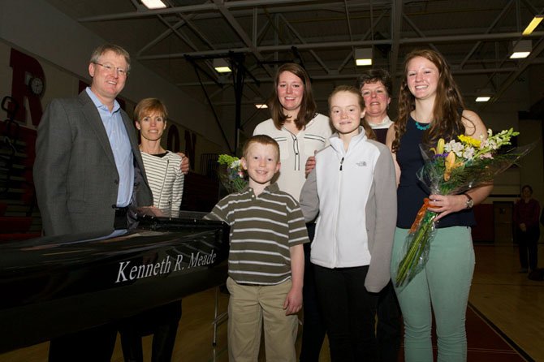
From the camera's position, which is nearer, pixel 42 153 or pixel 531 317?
pixel 42 153

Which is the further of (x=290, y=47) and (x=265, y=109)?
(x=265, y=109)

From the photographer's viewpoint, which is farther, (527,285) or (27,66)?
(27,66)

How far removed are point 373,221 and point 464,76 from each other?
14378 millimetres

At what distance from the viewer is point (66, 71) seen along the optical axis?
8125 mm

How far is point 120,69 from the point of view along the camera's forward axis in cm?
183

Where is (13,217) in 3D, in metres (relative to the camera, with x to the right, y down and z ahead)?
(-3.39, 0.48, 5.59)

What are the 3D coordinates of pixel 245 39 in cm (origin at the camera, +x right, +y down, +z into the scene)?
(-59, -316, 949)

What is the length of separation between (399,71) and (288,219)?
1124cm

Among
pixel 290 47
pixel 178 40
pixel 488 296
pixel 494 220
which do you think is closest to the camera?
pixel 488 296

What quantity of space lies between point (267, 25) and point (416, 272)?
31.6 feet

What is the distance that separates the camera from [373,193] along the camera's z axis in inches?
64.8

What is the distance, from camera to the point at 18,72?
6941 mm

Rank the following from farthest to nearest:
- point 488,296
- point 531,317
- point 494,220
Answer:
point 494,220, point 488,296, point 531,317

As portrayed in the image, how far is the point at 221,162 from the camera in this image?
2.60 metres

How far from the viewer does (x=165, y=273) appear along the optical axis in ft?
4.34

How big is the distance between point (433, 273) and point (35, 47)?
7.92 m

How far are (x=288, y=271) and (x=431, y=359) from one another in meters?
0.61

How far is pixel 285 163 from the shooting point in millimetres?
2051

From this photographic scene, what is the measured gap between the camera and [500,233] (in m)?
14.6

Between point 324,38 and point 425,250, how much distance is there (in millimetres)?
11420

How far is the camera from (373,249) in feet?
5.20

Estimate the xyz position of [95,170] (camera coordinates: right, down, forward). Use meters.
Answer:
(-0.71, -0.04, 1.71)
